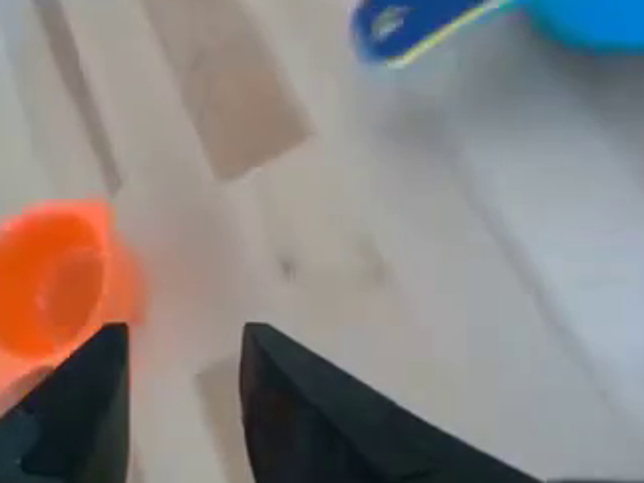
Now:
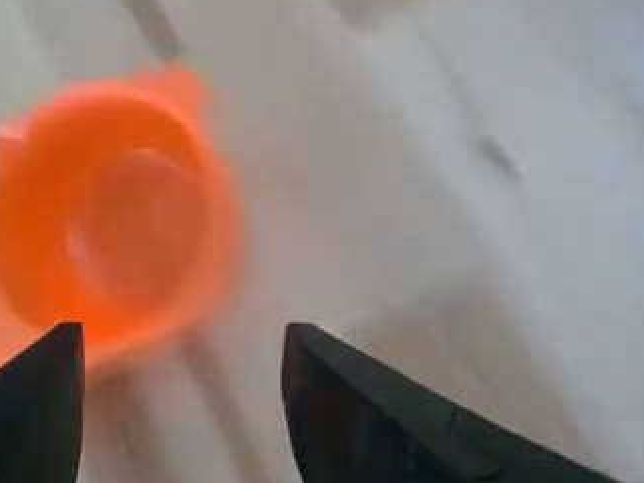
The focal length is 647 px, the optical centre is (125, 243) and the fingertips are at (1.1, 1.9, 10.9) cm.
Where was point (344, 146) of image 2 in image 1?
[206, 252]
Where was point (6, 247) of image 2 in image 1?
out of view
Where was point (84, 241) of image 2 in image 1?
[46, 300]
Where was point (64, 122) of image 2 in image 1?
[37, 224]
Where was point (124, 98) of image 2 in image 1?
[71, 214]
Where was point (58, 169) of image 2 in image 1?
[32, 254]
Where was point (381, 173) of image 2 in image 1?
[225, 272]
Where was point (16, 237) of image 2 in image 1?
[2, 294]
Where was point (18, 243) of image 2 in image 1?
[3, 298]
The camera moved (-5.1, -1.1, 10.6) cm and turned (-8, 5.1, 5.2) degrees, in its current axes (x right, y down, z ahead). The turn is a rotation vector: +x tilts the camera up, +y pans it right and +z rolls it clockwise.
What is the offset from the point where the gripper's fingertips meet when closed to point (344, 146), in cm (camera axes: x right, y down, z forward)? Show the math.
Same point in image 1: (206, 252)
Lens distortion: small
With the camera's turn undone = (206, 252) rotated by (8, -5.1, -5.2) degrees = (145, 157)
Shift in x = 145 − 344 = -199 px
Pixels from centre = 145 − 125 = 20 px
Depth = (focal length × move right − pixels from centre × move ahead) ÷ shift = (647 × (-5.1) − 20 × 10.6) ÷ (-199) = (-3299.7 − 212) ÷ (-199) = -3511.7 ÷ (-199) = 17.6 cm
Right of the camera = (x − centre x) × depth ÷ focal length = (344 − 125) × 17.6 ÷ 647 = 6.0 cm
Down from the camera = (y − centre y) × depth ÷ focal length = (146 − 243) × 17.6 ÷ 647 = -2.6 cm
From the fingertips = (right, down, depth) − fingertips = (6.0, -2.6, 17.6) − (1.1, 1.9, 10.9) = (4.9, -4.5, 6.7) cm
Would the fingertips close on that exact spot? no
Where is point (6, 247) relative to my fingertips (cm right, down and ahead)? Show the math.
Same point in image 1: out of view, so can't triangulate
Estimated depth ≈ 17.7 cm
Right of the camera = (x − centre x) × depth ÷ focal length = (6 − 125) × 17.7 ÷ 647 = -3.3 cm
Down from the camera = (y − centre y) × depth ÷ focal length = (247 − 243) × 17.7 ÷ 647 = 0.1 cm
From the fingertips = (right, down, depth) − fingertips = (-3.3, 0.1, 17.7) − (1.1, 1.9, 10.9) = (-4.4, -1.8, 6.8) cm
Would the fingertips close on that exact spot? no
